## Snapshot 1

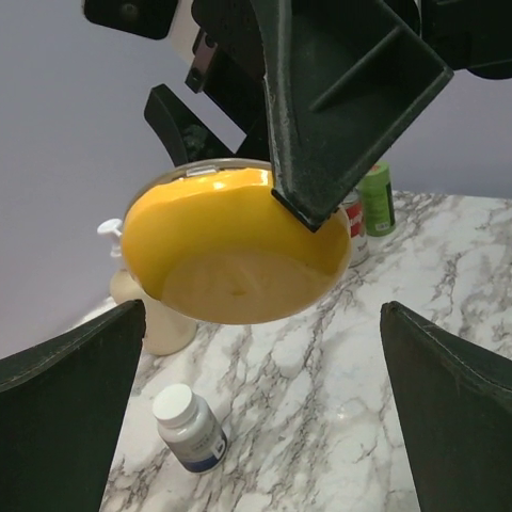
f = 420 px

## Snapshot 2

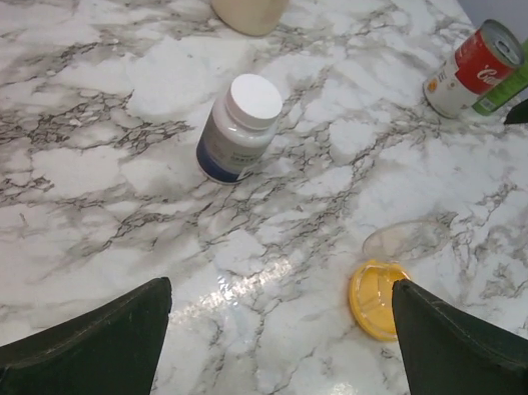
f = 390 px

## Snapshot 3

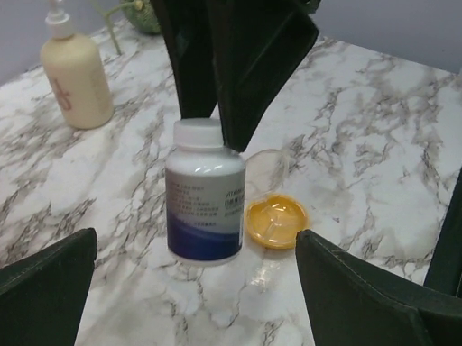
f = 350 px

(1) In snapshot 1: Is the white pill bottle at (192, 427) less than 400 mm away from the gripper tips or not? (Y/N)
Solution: Y
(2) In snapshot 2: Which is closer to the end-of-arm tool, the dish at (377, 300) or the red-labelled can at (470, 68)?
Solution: dish
